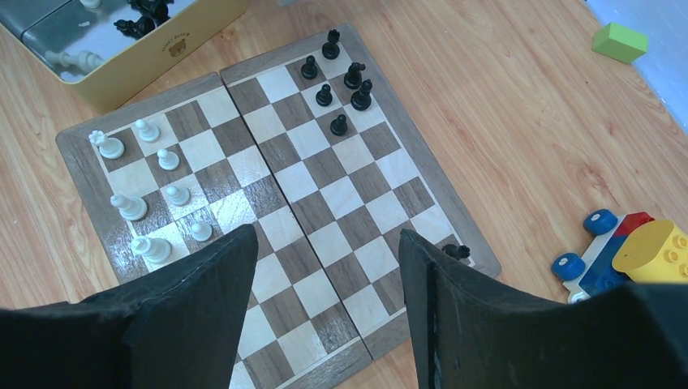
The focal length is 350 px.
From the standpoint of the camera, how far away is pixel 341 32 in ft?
1.155

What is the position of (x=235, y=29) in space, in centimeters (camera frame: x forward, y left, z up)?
(36.2, 11.0, 17.0)

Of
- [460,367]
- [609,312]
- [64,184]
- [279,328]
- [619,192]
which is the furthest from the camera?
[619,192]

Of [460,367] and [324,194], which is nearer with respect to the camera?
[460,367]

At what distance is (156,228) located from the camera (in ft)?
0.917

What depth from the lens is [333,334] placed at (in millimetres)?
279

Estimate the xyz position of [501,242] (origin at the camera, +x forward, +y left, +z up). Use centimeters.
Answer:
(34.8, -16.2, -5.0)

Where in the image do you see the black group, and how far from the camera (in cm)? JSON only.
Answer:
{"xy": [354, 79], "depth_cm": 32.6}

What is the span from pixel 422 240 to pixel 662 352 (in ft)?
0.301

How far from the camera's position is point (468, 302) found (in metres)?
0.069

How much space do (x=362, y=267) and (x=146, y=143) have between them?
21.1 centimetres

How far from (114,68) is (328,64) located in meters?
0.186

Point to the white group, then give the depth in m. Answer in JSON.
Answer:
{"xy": [177, 195], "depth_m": 0.272}

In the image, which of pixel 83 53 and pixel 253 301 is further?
pixel 83 53

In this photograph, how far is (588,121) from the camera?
402mm

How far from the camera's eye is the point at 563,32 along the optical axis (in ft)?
1.409

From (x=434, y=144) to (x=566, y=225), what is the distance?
164mm

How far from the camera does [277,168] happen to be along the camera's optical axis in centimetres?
30.6

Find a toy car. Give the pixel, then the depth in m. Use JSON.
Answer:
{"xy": [617, 252], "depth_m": 0.311}

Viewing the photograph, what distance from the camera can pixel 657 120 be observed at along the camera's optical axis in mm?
418
